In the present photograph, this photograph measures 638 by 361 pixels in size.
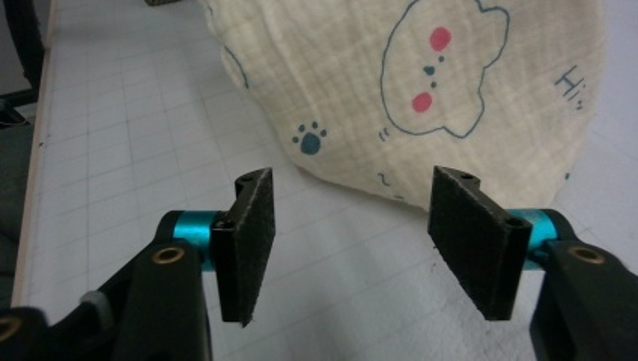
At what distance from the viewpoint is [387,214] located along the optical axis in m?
0.158

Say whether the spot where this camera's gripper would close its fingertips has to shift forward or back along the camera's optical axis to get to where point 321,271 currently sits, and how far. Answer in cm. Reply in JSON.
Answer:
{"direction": "forward", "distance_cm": 2.9}

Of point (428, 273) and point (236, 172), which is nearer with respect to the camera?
point (428, 273)

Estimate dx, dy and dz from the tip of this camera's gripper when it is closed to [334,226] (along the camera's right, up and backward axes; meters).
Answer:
(-0.001, -0.015, -0.042)

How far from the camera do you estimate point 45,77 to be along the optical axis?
24.1 cm

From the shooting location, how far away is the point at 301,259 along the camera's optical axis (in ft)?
0.474

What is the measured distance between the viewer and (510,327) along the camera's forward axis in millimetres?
124

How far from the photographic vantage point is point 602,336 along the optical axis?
47 mm

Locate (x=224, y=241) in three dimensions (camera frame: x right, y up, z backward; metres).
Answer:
(-0.021, -0.014, -0.073)

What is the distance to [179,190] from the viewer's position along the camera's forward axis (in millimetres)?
171

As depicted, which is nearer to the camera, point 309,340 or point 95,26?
point 309,340

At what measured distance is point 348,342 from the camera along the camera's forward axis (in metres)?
0.123

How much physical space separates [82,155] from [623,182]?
293mm

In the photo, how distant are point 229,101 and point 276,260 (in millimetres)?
119

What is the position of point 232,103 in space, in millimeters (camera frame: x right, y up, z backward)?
(-56, 50, -214)

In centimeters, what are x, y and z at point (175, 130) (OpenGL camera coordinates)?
(-8.8, 3.1, -19.9)

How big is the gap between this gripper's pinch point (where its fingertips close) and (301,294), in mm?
49

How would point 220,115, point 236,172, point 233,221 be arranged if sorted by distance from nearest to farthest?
point 233,221
point 236,172
point 220,115

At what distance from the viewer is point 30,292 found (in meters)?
0.140

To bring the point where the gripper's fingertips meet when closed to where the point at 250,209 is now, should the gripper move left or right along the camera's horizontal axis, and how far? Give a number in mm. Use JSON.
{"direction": "left", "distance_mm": 26}

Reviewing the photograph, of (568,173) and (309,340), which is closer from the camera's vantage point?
(309,340)

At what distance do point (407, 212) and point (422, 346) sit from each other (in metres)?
0.059

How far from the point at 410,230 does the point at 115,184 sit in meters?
0.155

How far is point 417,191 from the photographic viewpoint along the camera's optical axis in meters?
0.148

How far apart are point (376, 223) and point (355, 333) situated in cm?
5.0

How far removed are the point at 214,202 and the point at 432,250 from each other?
107 millimetres

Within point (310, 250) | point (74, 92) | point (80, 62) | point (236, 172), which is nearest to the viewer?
point (310, 250)
